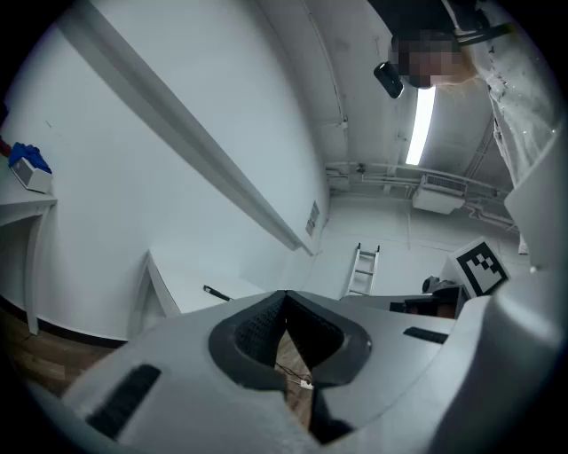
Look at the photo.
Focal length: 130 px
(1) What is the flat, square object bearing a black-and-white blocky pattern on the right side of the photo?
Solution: It appears to be a fiducial marker, a printed tag that cameras can detect.
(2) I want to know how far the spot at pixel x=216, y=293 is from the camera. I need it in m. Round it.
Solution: roughly 0.6 meters
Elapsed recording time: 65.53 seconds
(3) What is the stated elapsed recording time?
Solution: The stated elapsed recording time is 65.53 seconds.
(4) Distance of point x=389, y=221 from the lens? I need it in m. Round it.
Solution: roughly 2.3 meters
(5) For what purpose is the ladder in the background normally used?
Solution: Climbing to reach high places
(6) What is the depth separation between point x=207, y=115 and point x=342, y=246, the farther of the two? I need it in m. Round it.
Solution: roughly 1.9 meters
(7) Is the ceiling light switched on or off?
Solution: The ceiling light is switched on.
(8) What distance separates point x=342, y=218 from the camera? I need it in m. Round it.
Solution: roughly 2.7 meters
